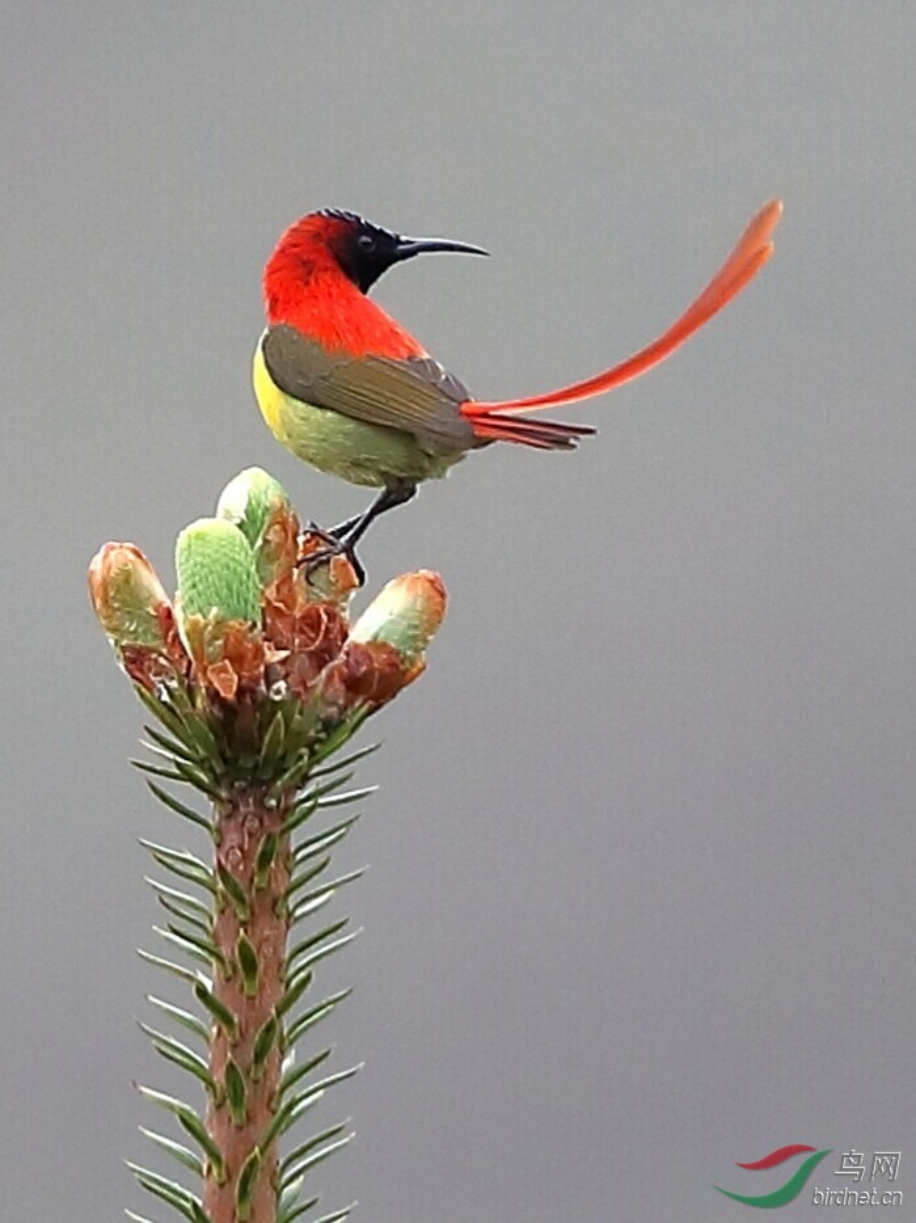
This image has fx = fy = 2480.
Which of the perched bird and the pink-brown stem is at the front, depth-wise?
The pink-brown stem.

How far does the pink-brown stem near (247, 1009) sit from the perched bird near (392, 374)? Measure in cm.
Roughly 19.5 cm.

